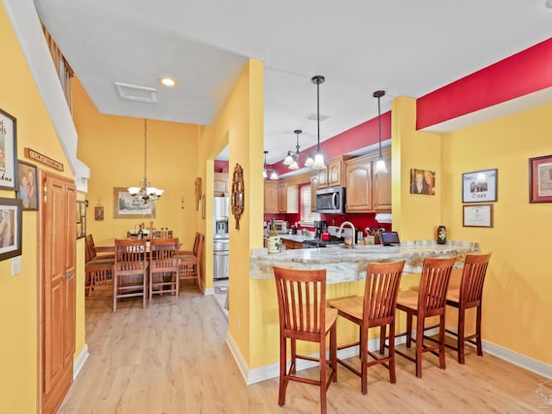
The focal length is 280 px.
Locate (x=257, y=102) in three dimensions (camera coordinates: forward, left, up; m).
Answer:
(2.48, 0.16, 0.93)

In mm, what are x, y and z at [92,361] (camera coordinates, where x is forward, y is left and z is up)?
(2777, 1800, -1516)

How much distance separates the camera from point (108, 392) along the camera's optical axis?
230cm

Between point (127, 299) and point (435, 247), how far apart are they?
15.6ft

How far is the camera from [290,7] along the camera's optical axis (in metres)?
1.86

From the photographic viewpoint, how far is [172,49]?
2.34 metres

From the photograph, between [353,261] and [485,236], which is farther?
[485,236]

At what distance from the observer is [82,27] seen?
2090mm

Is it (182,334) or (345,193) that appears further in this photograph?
(345,193)

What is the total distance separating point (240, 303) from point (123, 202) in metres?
4.64

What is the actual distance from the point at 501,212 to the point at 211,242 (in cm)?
419

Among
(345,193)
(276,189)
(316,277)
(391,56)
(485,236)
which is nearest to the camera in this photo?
(316,277)

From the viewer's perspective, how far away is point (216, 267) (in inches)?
232

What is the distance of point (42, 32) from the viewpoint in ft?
6.23

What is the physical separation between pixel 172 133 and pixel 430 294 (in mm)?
5987

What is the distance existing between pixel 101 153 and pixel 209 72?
4.53 m

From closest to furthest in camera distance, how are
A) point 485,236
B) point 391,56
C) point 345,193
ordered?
point 391,56, point 485,236, point 345,193

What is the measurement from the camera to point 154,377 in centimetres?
250

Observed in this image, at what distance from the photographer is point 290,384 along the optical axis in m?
2.39

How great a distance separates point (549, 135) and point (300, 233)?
185 inches

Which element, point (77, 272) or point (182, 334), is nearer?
point (77, 272)

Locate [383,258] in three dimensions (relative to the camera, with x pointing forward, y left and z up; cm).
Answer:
(259, -100, -48)

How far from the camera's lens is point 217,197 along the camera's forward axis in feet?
19.3
